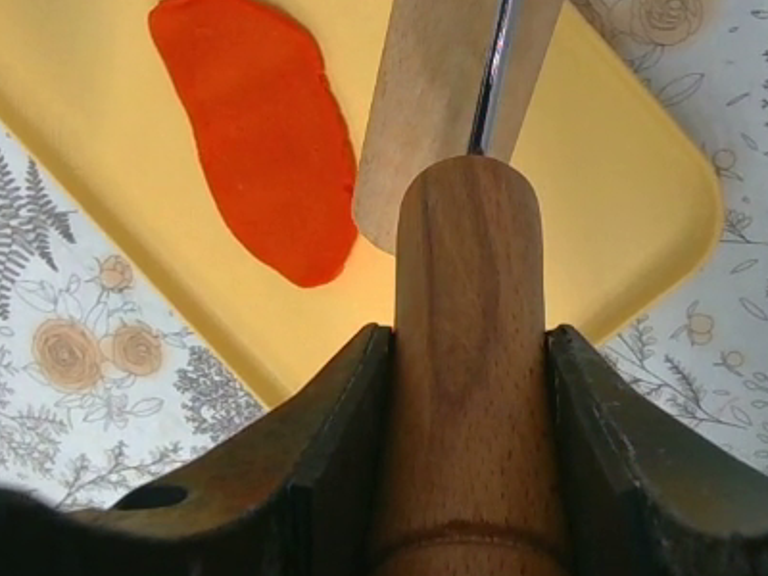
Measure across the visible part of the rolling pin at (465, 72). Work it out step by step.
True span: about 3.8 cm
Endpoints: (382, 54), (534, 88)
Span in the image = sqrt((534 - 382)^2 + (88 - 54)^2) = 156 px
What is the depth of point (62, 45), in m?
0.369
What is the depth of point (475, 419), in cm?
11.7
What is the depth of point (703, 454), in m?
0.088
